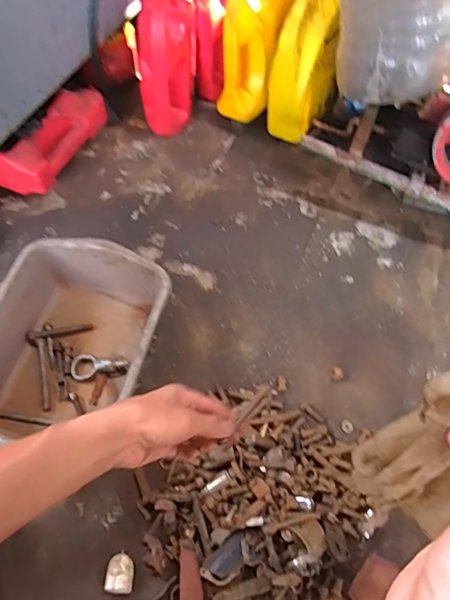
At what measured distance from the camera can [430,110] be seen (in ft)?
2.718

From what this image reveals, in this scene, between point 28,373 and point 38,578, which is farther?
point 28,373

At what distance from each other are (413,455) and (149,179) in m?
0.858

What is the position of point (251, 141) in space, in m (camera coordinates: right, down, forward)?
(0.063, -0.377, 1.102)

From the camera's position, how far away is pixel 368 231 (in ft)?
3.258

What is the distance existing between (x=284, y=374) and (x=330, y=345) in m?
0.105

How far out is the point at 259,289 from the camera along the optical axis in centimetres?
91.2

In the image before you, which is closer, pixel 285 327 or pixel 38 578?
pixel 38 578

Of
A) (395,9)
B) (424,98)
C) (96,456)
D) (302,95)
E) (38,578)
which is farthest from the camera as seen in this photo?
(302,95)

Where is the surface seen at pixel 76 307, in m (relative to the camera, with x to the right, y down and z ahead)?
(-0.271, 0.014, 0.855)

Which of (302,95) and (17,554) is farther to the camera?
(302,95)

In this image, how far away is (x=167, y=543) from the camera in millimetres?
676

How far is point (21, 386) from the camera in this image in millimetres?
788

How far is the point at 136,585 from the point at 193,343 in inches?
14.76

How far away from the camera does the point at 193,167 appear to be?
3.444ft

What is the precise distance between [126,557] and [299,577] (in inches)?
9.33

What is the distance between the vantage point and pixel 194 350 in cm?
84.9

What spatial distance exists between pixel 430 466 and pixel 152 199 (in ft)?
2.721

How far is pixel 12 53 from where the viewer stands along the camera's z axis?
770 millimetres

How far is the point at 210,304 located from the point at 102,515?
39.4cm

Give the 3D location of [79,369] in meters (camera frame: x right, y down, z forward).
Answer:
(-0.249, 0.119, 0.806)

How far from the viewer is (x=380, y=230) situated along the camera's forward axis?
99.6 centimetres

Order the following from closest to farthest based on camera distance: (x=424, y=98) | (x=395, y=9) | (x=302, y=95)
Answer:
(x=395, y=9) → (x=424, y=98) → (x=302, y=95)
